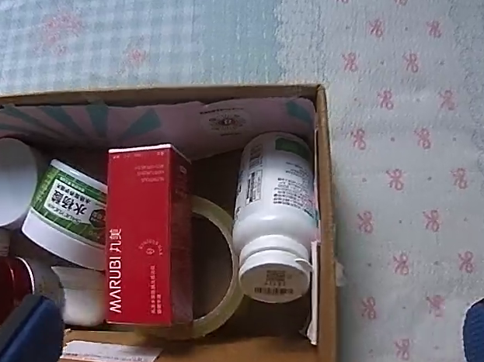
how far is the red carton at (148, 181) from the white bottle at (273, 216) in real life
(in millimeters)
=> 75 millimeters
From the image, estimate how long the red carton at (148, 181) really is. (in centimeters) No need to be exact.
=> 10 centimeters
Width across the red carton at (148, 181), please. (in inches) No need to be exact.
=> 2 inches
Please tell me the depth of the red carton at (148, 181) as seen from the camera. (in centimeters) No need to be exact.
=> 27 centimeters
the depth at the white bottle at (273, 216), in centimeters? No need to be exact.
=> 26 centimeters
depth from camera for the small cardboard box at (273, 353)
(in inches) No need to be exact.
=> 11 inches
